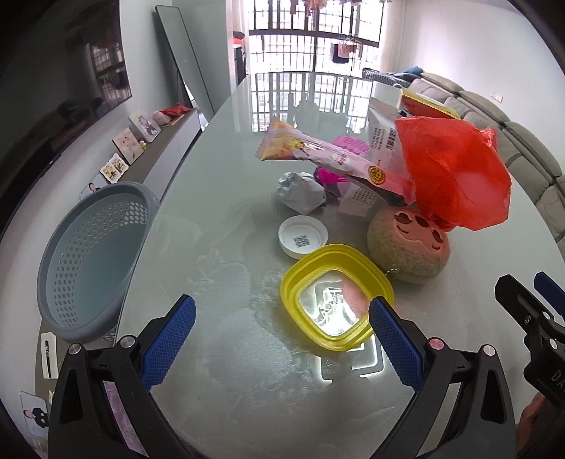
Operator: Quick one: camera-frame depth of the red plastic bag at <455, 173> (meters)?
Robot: 0.091
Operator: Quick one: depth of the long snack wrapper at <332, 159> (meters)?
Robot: 0.143
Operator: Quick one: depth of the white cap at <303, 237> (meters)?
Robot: 0.187
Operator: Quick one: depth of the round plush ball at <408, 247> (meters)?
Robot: 0.135
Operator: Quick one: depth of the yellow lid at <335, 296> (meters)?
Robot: 0.153
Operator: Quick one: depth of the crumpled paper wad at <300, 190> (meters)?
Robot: 0.189
